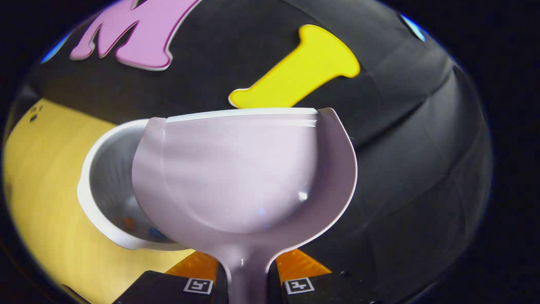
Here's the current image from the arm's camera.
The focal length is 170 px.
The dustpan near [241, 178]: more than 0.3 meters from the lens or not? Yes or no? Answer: no
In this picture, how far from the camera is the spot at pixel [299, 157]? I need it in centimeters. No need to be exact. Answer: 17 centimeters
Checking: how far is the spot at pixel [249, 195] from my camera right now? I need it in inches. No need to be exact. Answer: 6 inches
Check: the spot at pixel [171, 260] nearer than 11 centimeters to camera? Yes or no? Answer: no
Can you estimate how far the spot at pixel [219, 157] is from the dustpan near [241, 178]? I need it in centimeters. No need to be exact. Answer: 3 centimeters
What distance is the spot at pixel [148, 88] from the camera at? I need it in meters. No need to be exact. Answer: 0.27 meters
